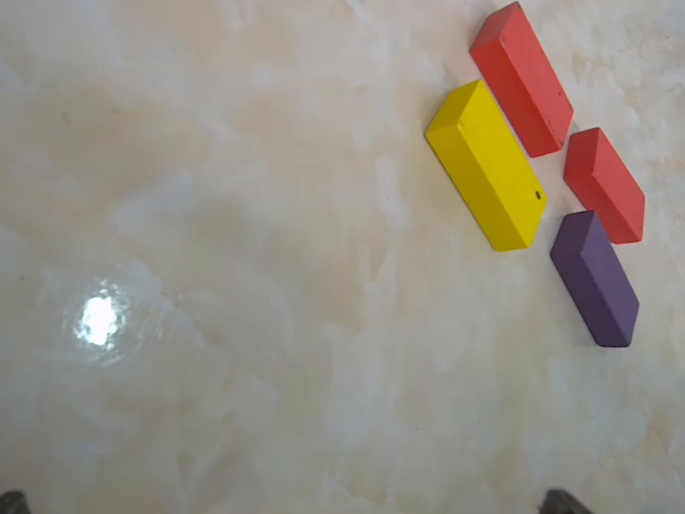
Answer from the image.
Q: Find the distance between the purple brick near (584, 256) and the camera.
A) 9 in
B) 17 in
A: A)
